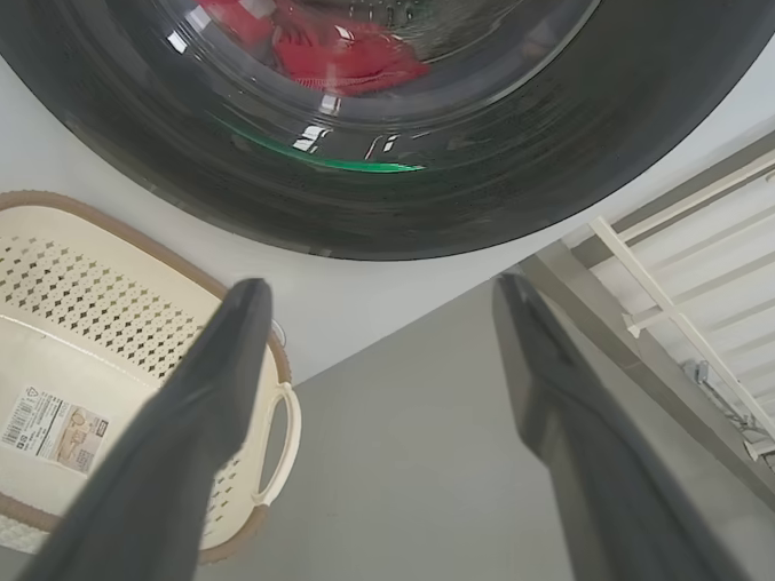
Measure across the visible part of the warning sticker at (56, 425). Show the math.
Physical size ≈ 5.2 cm
Opposite edges: (43, 459), (67, 401)
Size in the image = √((67 − 43)² + (459 − 401)²) = 63 px
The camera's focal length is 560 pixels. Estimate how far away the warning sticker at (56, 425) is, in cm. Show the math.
Depth = focal length × physical size / size in the image = 560 × 5.2 / 63 = 46.2 cm
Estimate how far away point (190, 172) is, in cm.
40.1
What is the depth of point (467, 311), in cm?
125.4
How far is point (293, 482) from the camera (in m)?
0.659
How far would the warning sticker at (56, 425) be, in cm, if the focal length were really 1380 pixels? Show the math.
Depth = focal length × physical size / size in the image = 1380 × 5.2 / 63 = 113.9 cm
